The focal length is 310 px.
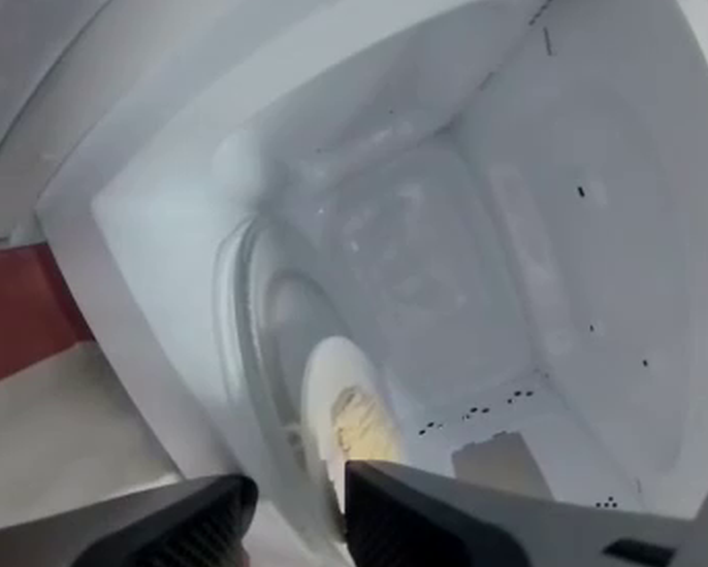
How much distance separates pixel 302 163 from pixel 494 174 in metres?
0.162

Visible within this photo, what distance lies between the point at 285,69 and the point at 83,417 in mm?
126

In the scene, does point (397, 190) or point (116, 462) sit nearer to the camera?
point (116, 462)

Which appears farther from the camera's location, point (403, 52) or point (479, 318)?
point (479, 318)

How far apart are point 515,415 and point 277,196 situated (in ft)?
0.995

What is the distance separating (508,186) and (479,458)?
236mm

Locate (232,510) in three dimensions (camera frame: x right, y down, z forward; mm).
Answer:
(-34, 69, 74)

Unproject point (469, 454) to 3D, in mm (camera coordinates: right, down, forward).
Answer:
(115, 156, 269)

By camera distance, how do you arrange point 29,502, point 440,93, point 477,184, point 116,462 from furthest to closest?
point 477,184
point 440,93
point 116,462
point 29,502

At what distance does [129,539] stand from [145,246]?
82 millimetres

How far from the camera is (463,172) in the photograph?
11.81 inches

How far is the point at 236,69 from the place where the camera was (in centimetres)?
6.4

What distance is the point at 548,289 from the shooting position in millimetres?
269

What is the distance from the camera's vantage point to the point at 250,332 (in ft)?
0.376

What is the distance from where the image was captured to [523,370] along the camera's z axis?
33.6cm

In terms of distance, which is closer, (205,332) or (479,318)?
(205,332)

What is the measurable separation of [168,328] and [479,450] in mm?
295

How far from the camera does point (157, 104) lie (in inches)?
2.37

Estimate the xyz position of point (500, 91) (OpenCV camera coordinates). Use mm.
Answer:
(95, -119, 181)

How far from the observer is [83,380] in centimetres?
7.8

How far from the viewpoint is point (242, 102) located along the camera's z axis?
0.077m

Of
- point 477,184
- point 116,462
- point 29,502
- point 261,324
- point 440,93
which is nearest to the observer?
point 29,502

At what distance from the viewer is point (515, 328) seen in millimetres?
328
